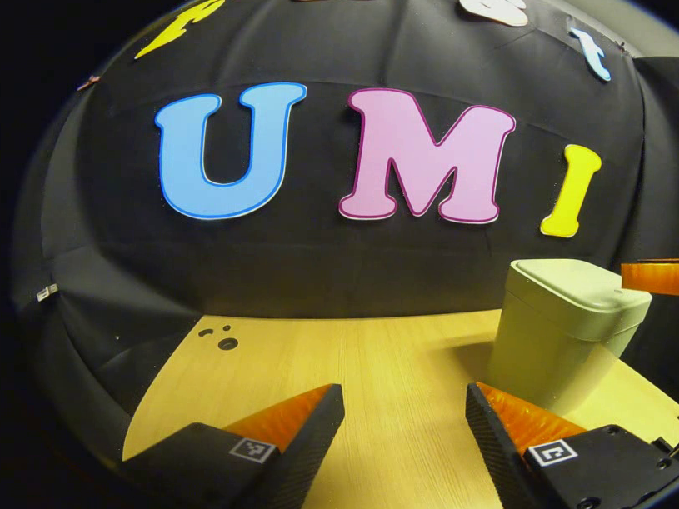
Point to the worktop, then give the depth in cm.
(x=367, y=363), 52.7 centimeters
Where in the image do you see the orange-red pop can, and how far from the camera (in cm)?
not in the image
